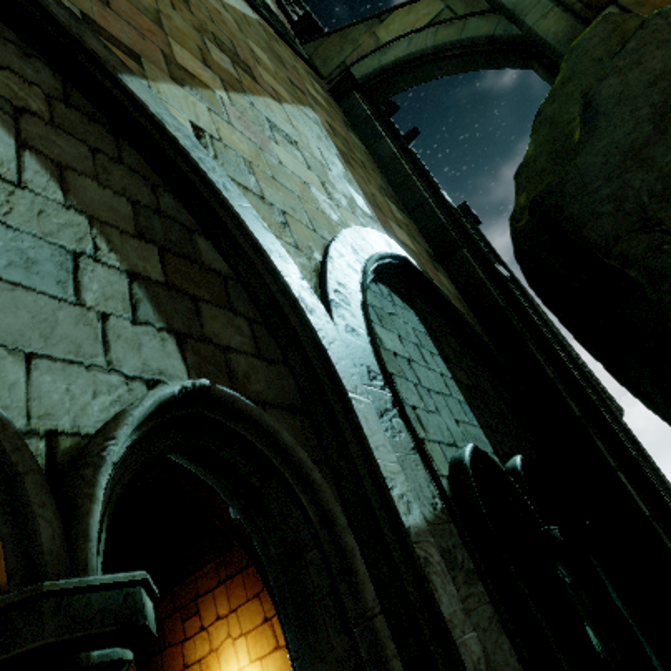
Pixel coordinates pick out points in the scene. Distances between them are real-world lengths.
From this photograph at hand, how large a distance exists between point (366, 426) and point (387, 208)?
4.83 meters

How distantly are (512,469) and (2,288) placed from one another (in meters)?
3.42

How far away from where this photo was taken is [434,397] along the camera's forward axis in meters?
3.70

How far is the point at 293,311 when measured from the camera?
97.7 inches

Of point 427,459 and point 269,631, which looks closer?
point 427,459

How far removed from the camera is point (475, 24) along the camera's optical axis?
26.4ft

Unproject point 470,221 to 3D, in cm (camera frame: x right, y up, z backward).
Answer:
(342, 289, -1315)

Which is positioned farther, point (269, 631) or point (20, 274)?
point (269, 631)

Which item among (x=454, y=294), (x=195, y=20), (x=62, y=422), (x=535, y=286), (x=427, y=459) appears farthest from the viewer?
(x=454, y=294)

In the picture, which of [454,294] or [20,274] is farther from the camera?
[454,294]

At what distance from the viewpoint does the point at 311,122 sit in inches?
244

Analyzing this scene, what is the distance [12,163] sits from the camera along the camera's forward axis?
1772mm

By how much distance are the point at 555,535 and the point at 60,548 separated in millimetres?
3128

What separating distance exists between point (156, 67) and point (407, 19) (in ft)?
24.2

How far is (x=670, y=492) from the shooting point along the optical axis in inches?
371

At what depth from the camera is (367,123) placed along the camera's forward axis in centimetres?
874

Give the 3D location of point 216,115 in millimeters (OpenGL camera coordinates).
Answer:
(-805, 1505, -3572)

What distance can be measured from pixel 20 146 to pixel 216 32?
4055 mm

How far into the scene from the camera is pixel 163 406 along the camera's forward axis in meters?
1.49

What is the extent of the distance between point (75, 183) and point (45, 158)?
0.12m

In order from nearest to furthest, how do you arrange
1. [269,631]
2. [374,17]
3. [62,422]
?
[62,422] < [269,631] < [374,17]

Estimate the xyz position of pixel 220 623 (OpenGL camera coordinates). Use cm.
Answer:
(-168, -421, -812)

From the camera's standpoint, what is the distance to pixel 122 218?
207 centimetres
